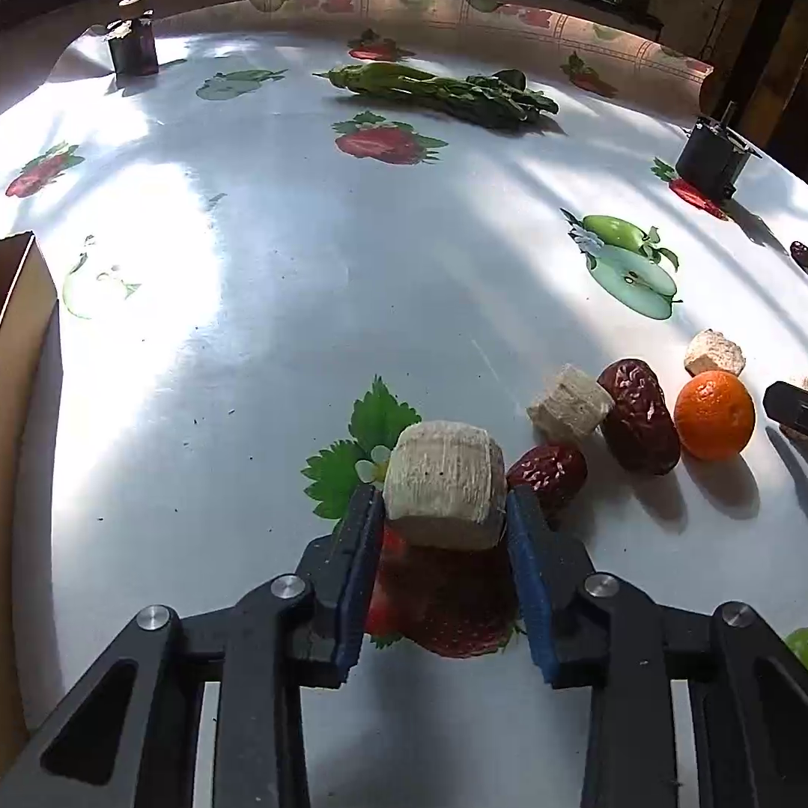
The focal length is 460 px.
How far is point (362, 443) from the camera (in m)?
0.148
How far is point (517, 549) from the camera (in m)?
0.100
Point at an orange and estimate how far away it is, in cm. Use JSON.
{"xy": [714, 414], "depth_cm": 15.1}
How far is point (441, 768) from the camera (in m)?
0.091
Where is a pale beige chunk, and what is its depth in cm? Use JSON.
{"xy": [445, 493], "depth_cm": 11.2}
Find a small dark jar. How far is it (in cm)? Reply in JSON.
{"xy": [133, 42], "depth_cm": 32.4}
